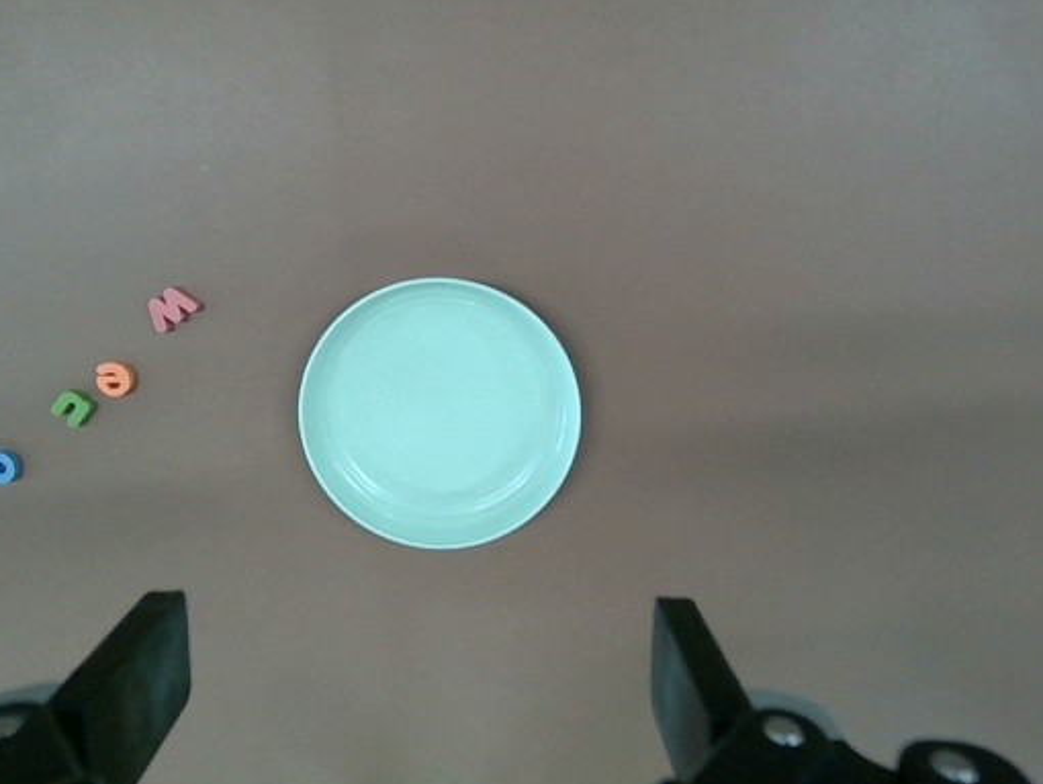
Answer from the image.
Question: Can I get the width of the blue plate near column 440, row 410? (in centimeters) Just the number.
Answer: 19.7

Question: How far does the camera sit from the blue plate near column 440, row 410? (in centimeters) Just the number.
Answer: 57.6

